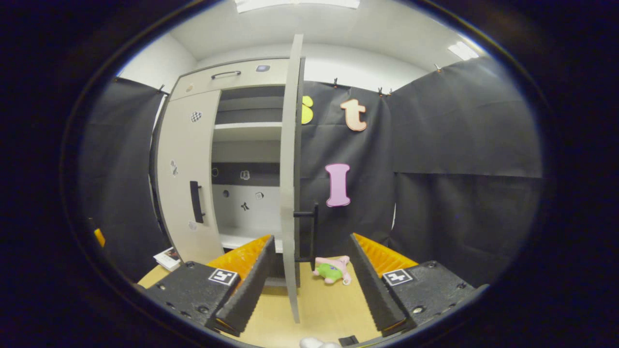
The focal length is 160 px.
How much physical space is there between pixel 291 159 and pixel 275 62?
0.505m

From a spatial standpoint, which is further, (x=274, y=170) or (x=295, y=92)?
(x=274, y=170)

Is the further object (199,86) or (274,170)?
(274,170)

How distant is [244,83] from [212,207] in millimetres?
464

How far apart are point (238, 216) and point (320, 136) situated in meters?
0.738

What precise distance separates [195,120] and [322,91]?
3.045 ft

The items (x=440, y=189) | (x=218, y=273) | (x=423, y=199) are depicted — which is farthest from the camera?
(x=423, y=199)

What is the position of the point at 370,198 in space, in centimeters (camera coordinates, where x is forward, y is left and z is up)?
(102.5, -42.3, -16.9)

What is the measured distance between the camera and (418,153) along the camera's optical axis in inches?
30.59

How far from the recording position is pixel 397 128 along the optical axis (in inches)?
37.33

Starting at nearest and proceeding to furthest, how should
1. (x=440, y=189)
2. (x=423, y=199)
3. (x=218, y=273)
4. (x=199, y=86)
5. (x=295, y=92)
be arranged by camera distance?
(x=218, y=273) → (x=295, y=92) → (x=199, y=86) → (x=440, y=189) → (x=423, y=199)

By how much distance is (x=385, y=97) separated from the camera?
101.9cm

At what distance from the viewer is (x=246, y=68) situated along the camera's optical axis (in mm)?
381

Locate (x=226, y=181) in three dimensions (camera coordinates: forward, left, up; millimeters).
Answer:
(720, 438, -22)

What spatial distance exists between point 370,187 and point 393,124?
56.5 centimetres

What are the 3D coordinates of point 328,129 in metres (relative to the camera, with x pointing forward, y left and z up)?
(0.973, -0.119, 0.359)

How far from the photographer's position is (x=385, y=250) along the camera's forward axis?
103 millimetres

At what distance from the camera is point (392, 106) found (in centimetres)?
96.7

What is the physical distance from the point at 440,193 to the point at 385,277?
0.863m

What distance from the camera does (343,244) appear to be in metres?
1.034

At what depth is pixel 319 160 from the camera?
97.6 centimetres

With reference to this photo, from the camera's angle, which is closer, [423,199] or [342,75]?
[423,199]

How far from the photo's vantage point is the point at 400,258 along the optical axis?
0.085m
